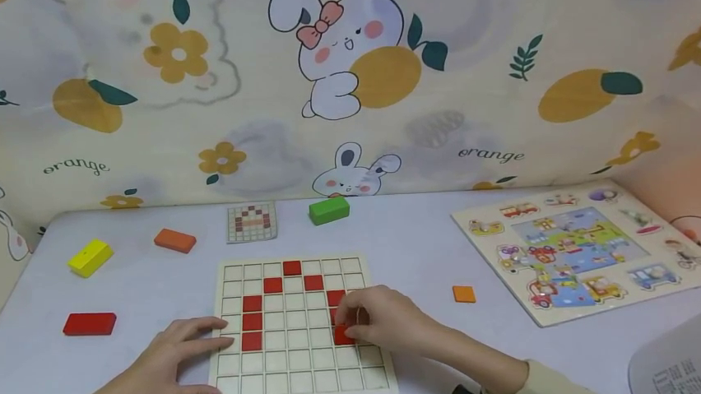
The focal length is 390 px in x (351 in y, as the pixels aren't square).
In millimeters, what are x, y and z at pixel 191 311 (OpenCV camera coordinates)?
(-217, 175, 508)

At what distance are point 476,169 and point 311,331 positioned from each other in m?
0.387

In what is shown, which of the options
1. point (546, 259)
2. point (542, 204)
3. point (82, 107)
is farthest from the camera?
point (542, 204)

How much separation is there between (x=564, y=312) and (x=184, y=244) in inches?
21.09

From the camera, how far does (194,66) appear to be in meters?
0.428

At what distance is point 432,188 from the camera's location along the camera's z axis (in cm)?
71.1

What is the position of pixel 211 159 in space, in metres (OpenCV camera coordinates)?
(-0.206, -0.061, 0.559)

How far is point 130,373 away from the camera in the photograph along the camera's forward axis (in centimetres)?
38.6

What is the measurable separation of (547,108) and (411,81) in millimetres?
192

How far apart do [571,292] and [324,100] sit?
0.433 metres

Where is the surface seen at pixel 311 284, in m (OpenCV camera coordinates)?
(-0.056, 0.138, 0.554)

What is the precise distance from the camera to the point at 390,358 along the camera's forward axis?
0.486 metres

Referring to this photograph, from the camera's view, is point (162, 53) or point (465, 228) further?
point (465, 228)

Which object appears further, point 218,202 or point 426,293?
point 218,202

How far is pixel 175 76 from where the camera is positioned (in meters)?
0.432

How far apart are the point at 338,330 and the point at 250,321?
117 mm

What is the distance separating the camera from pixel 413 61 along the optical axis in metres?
0.497

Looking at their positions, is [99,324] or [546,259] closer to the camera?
[99,324]

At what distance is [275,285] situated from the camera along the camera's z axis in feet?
1.794

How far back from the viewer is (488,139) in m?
0.618

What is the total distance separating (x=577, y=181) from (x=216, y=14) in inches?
25.95

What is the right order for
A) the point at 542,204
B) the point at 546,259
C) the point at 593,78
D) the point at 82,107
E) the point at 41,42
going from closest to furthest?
the point at 41,42 < the point at 82,107 < the point at 593,78 < the point at 546,259 < the point at 542,204

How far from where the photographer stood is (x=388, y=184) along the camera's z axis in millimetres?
686
